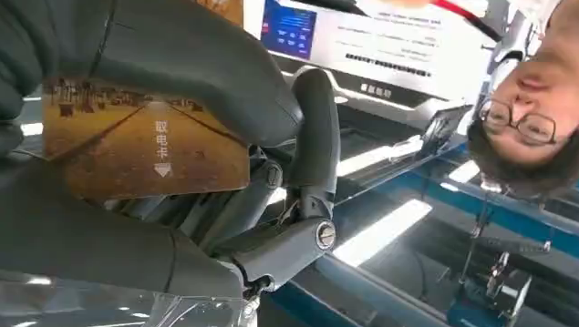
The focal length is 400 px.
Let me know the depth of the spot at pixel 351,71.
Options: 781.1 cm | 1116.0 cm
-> 781.1 cm
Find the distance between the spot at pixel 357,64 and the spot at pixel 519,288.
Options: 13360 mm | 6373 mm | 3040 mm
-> 6373 mm
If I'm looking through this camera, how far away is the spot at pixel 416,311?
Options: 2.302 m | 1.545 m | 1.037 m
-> 2.302 m
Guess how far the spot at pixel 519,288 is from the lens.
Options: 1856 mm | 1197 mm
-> 1856 mm
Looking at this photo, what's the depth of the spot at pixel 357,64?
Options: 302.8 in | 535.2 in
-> 302.8 in
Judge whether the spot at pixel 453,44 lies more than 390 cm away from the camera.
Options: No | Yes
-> Yes
